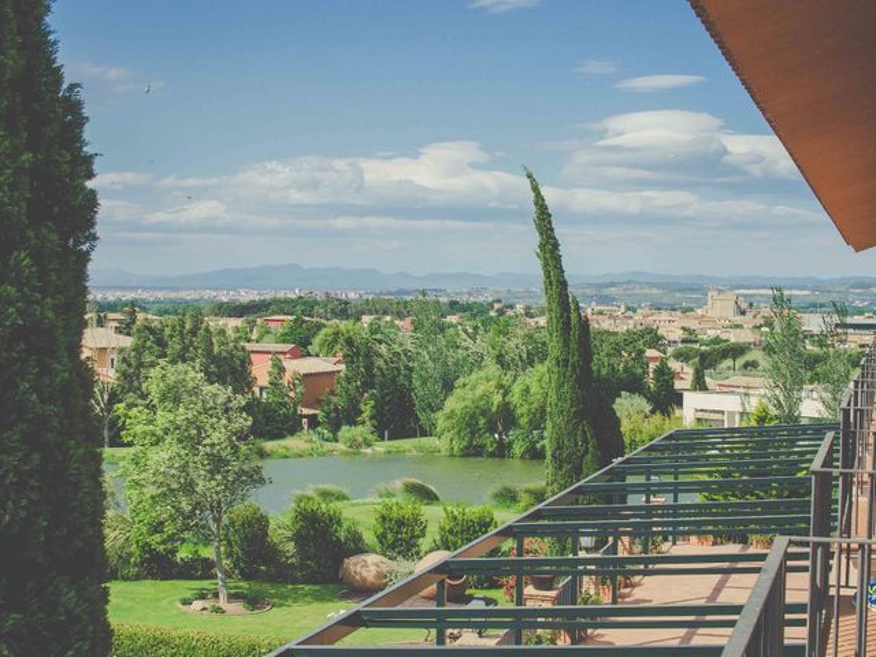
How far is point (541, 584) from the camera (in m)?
13.766
